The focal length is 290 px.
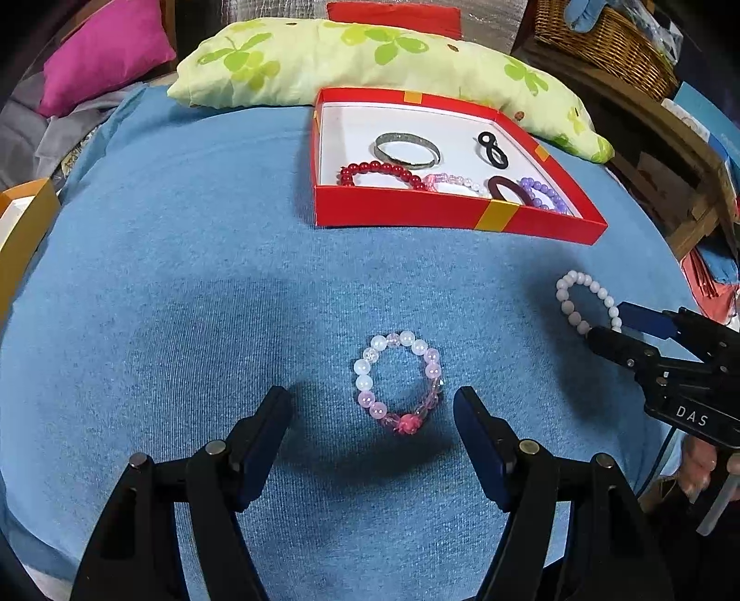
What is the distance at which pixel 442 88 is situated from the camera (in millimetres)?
293

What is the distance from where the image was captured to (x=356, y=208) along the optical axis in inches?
6.48

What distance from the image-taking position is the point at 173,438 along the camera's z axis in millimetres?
106

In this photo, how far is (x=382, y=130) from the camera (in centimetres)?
25.8

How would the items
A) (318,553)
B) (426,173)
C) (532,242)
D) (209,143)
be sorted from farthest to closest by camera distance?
1. (209,143)
2. (426,173)
3. (532,242)
4. (318,553)

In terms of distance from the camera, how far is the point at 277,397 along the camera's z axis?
103mm

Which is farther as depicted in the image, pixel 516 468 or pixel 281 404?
pixel 281 404

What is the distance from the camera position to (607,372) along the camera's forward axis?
0.14 meters

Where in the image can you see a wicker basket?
(606, 46)

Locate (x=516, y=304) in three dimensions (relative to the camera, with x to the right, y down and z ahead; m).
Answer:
(0.092, -0.008, 0.160)

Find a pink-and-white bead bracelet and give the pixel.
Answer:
(398, 382)

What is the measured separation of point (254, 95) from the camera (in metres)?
0.27

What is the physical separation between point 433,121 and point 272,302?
30.9 cm

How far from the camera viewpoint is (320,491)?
0.350ft

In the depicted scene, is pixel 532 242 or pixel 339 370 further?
pixel 532 242

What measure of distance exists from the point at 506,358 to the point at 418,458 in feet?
0.24

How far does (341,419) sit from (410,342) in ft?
0.17

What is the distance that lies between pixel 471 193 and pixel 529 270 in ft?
0.27

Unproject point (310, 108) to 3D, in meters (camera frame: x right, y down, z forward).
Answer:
(-0.079, -0.279, 0.298)
